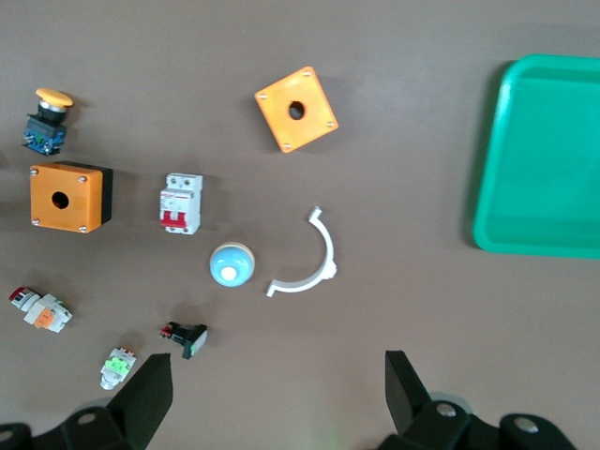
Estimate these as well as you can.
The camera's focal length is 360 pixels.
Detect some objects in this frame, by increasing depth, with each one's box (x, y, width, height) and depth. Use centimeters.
1. yellow push button switch: [255, 67, 83, 86], 43.6 cm
2. white circuit breaker: [160, 173, 43, 61], 45.3 cm
3. yellow push button switch: [30, 161, 82, 72], 46.2 cm
4. blue round button: [210, 242, 45, 45], 51.0 cm
5. green plastic tray: [473, 55, 127, 203], 52.3 cm
6. white curved handle: [266, 206, 71, 91], 53.3 cm

